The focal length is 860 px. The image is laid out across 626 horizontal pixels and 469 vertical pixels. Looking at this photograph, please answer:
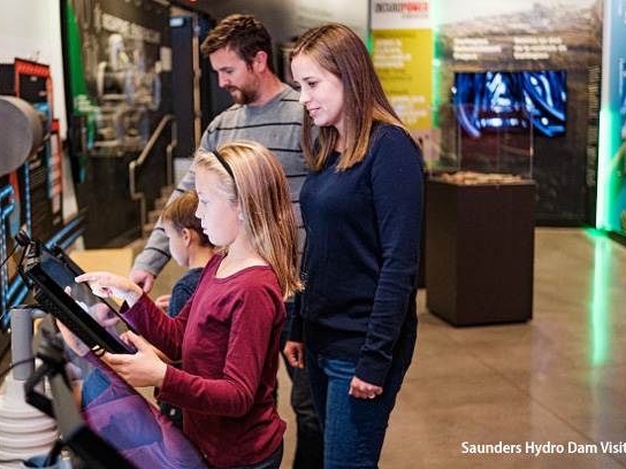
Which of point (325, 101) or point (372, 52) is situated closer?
point (325, 101)

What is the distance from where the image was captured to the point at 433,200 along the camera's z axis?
6255 mm

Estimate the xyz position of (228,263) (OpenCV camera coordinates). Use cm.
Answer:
(-18, 6, 181)

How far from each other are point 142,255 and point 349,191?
90cm

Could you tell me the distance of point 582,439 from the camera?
12.6 ft

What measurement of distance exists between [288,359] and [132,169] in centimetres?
630

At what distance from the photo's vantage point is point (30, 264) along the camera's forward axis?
1254mm

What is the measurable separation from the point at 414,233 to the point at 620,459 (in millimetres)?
2121

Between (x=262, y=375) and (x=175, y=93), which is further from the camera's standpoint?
(x=175, y=93)

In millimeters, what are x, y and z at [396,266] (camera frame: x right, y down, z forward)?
(197, 75, 2031)

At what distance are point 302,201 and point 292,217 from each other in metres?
0.41

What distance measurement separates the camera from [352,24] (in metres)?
11.0

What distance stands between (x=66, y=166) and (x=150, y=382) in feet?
15.3

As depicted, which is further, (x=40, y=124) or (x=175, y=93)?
(x=175, y=93)

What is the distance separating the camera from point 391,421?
4.10m

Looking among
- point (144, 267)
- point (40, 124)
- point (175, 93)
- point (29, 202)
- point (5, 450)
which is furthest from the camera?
point (175, 93)

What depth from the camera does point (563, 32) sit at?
1135 cm

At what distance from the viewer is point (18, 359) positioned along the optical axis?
1.40 metres

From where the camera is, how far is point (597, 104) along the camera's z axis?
10.9 meters

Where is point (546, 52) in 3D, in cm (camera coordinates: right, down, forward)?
(310, -242, 1147)

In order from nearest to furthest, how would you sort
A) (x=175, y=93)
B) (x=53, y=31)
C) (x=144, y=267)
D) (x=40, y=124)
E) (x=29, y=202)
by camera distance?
(x=144, y=267), (x=40, y=124), (x=29, y=202), (x=53, y=31), (x=175, y=93)

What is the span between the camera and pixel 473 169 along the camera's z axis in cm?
608

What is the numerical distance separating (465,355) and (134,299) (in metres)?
3.69
